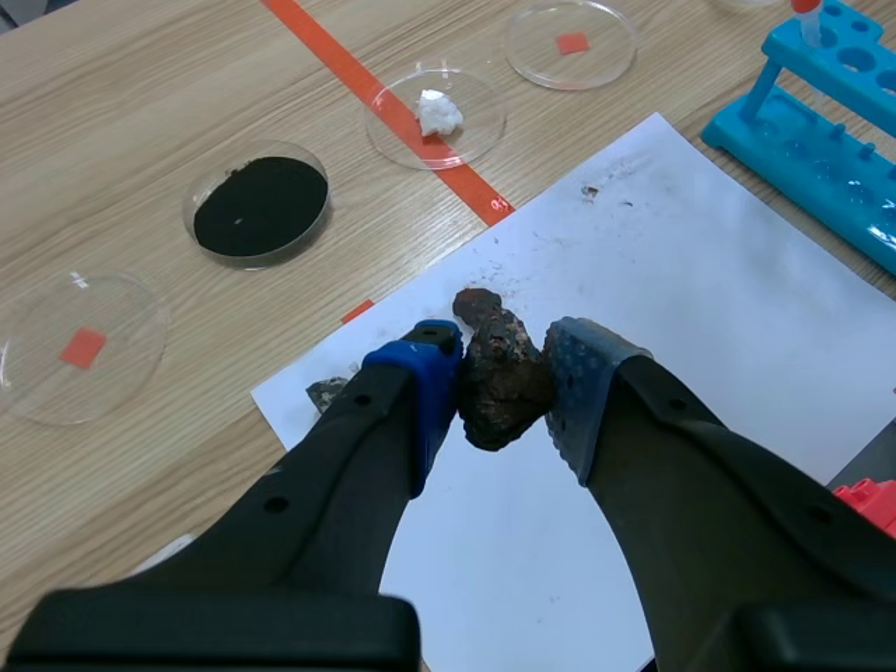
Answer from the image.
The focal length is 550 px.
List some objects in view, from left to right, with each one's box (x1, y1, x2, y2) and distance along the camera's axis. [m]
clear petri dish: [0, 273, 167, 426], 0.300 m
clear petri dish: [182, 140, 332, 269], 0.335 m
black powder: [193, 157, 329, 258], 0.334 m
white paper sheet: [253, 115, 896, 672], 0.243 m
clear petri dish: [364, 66, 505, 171], 0.360 m
white powder chunk: [417, 90, 463, 136], 0.345 m
clear petri dish: [505, 0, 637, 90], 0.387 m
blue test tube rack: [703, 0, 896, 274], 0.310 m

